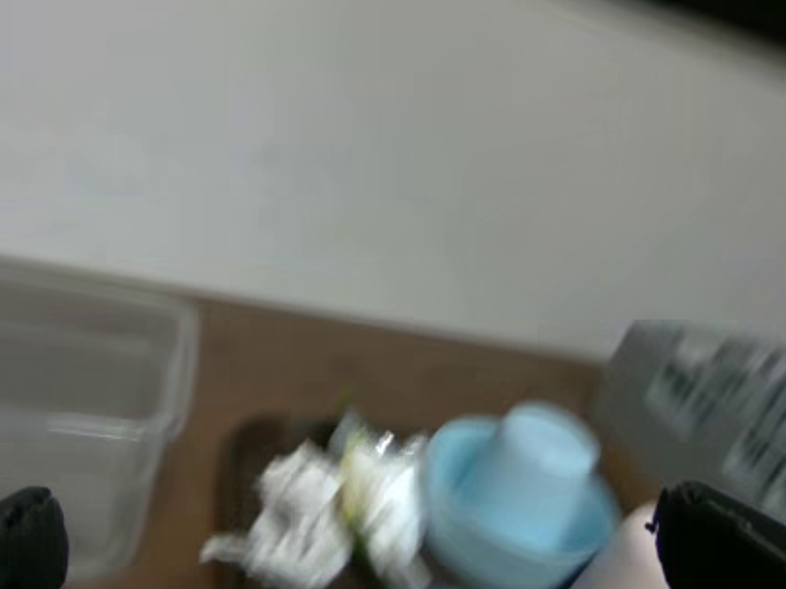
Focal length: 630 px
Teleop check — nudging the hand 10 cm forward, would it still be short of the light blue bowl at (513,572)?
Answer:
yes
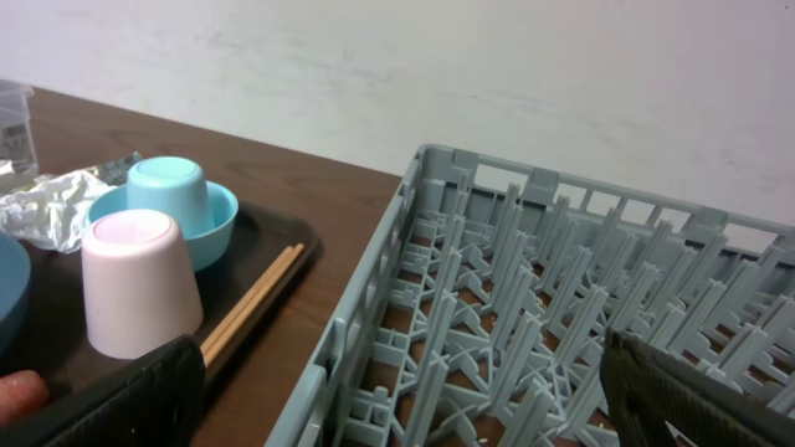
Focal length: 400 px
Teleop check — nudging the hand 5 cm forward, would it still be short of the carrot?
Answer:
yes
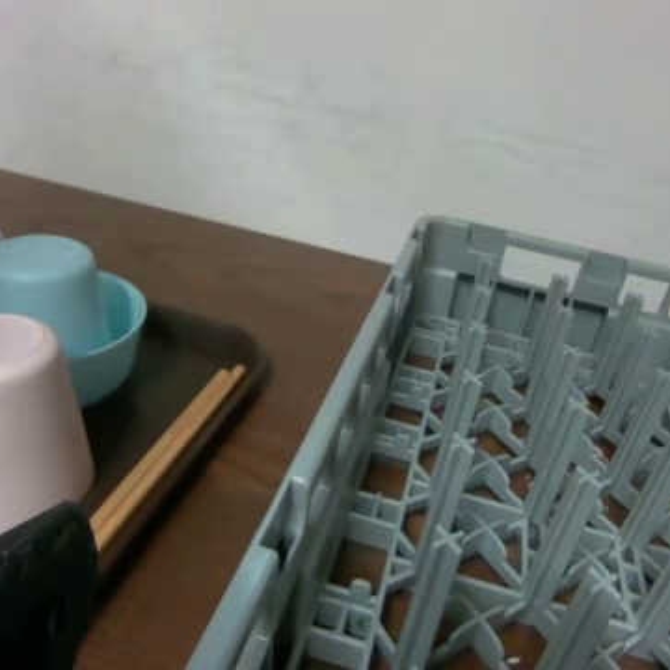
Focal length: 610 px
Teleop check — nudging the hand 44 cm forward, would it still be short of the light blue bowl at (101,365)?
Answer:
no
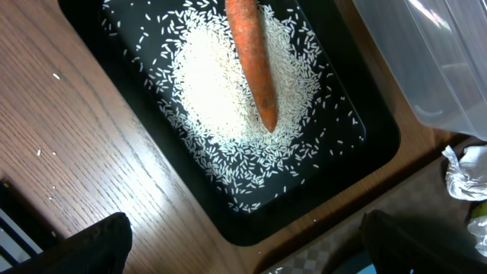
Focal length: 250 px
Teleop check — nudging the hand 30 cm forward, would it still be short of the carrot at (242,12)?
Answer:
no
